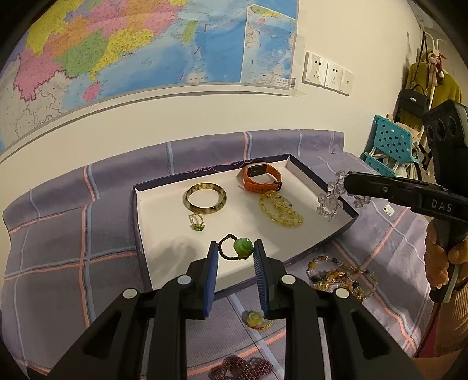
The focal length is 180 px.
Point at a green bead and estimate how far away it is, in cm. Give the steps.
Position in the image: (242, 245)
Opposite edges: (238, 238), (248, 256)
Span in the image = sqrt((248 - 238)^2 + (256 - 238)^2) = 21 px
True span ≈ 1.5 cm
Depth = focal length * true span / span in the image = 180 * 1.5 / 21 = 12.9 cm
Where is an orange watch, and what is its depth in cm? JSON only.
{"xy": [254, 169], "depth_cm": 31.6}
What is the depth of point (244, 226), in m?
0.242
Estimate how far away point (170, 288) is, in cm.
7.2
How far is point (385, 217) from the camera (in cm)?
27.6
